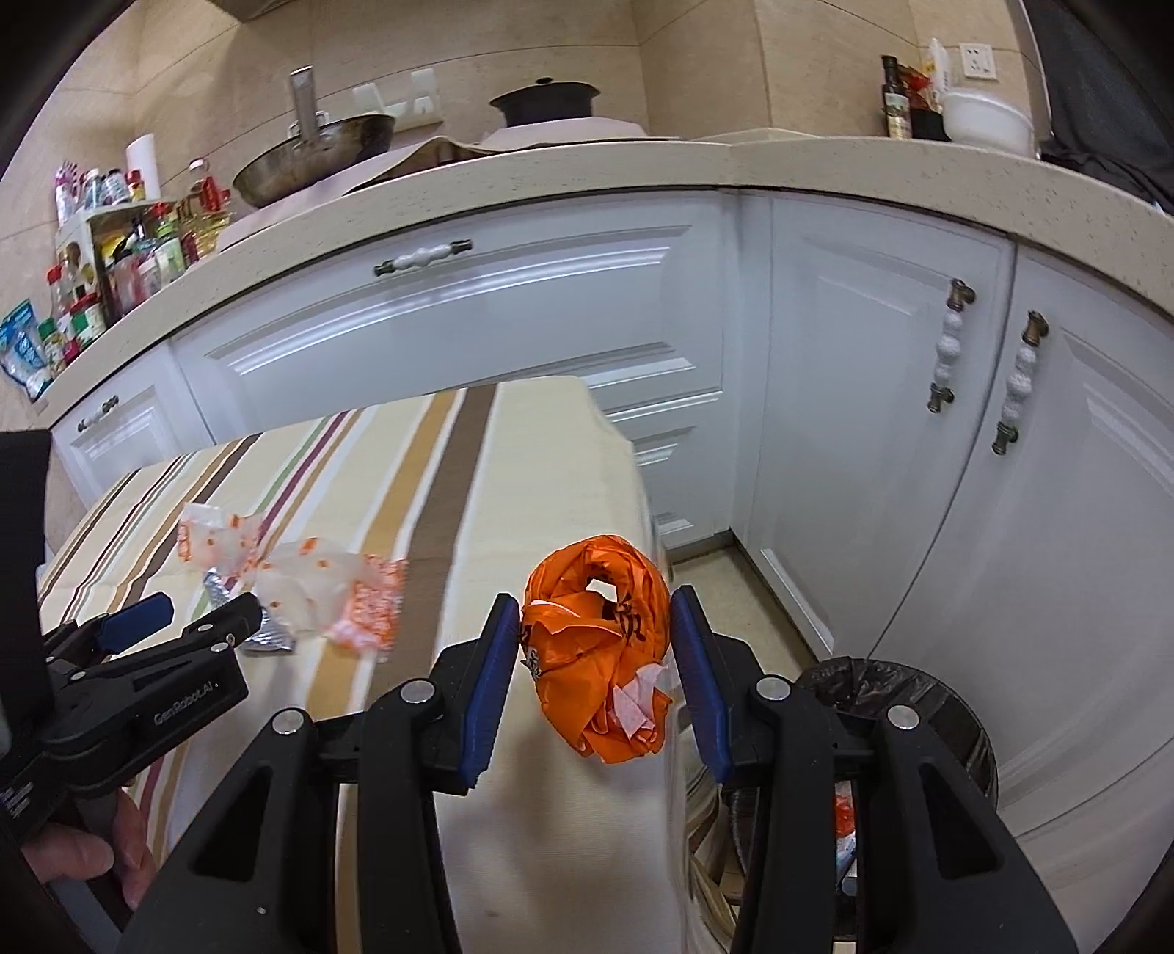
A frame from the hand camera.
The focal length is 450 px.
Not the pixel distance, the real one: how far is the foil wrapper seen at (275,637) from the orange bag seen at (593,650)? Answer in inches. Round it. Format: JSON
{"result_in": 7}
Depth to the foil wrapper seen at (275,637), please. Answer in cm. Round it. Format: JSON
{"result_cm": 17}
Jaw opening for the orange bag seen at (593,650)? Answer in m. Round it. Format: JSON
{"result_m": 0.04}
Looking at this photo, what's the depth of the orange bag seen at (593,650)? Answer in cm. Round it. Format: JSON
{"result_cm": 10}
